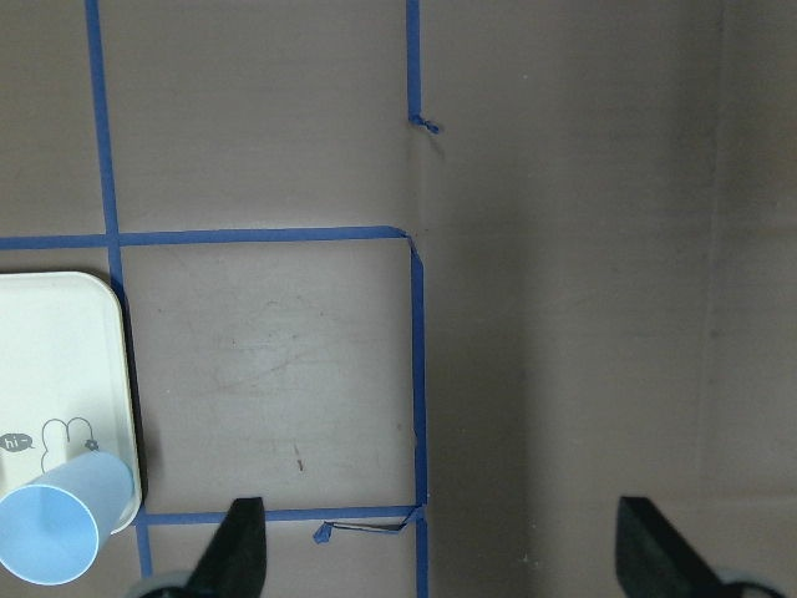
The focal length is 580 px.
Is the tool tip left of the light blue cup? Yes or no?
No

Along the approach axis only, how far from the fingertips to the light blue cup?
28.3cm

